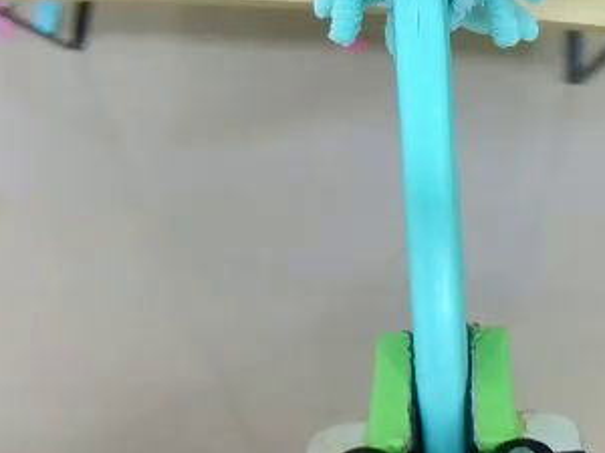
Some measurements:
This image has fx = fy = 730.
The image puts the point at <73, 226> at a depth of 58 cm.
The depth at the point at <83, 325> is 58 cm.
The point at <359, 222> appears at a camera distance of 55 cm.
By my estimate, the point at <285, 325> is 56 cm from the camera.
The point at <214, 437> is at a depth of 57 cm.
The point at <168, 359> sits 57 cm from the camera.
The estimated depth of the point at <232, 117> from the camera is 56 cm.
